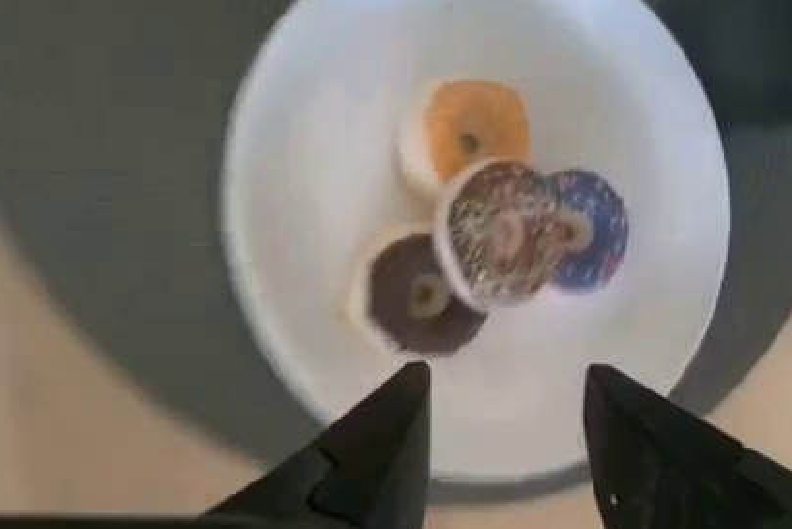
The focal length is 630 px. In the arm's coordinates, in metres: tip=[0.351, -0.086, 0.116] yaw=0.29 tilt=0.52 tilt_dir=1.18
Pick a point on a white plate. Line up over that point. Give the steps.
White plate: at (308, 88)
Where the gripper would land: (370, 365)
Gap right in the picture ≈ -0.023 m
Gap up in the picture ≈ 0.094 m
Picture right, in the arm's axes = (cos(yaw), sin(yaw)) = (cos(0.29), sin(0.29)) = (0.958, 0.286)
Picture up, in the arm's axes = (-sin(yaw), cos(yaw)) = (-0.286, 0.958)
Move = gap right * picture right + gap up * picture up = -0.023 * (0.958, 0.286) + 0.094 * (-0.286, 0.958) = (-0.049, 0.083) m
Target = tip + move = (0.351, -0.086) + (-0.049, 0.083) = (0.302, -0.003) m
Length of the move = sqrt((-0.049)^2 + 0.083^2) = 0.096 m
Lined up before the move (within 0.02 m)? 0.096 >= 0.02, so no
